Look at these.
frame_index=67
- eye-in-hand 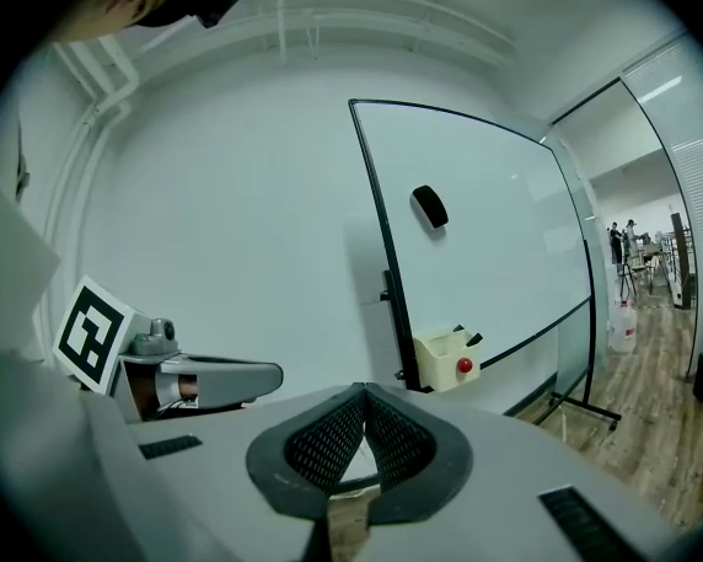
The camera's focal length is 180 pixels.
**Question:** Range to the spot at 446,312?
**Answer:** 17.0 inches

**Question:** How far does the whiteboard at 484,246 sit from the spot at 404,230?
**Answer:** 10.2 inches

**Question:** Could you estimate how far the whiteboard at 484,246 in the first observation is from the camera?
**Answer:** 18.2 inches

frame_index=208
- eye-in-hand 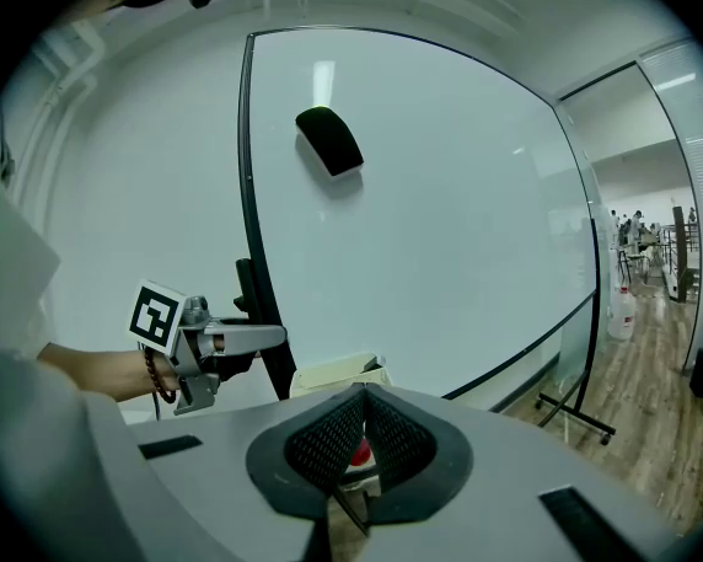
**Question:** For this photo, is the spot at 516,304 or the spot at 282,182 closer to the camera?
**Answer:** The spot at 282,182

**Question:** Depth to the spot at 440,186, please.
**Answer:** 12.1 inches

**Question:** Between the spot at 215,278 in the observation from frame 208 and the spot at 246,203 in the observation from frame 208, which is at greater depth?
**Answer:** The spot at 215,278 in the observation from frame 208

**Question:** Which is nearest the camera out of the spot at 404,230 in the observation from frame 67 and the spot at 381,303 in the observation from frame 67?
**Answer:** The spot at 404,230 in the observation from frame 67

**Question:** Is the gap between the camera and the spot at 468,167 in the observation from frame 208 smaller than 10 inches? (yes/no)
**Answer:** No

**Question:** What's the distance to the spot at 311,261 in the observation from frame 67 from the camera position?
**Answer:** 32.2 inches

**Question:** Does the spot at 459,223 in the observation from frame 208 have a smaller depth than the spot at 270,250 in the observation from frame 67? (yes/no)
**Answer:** Yes

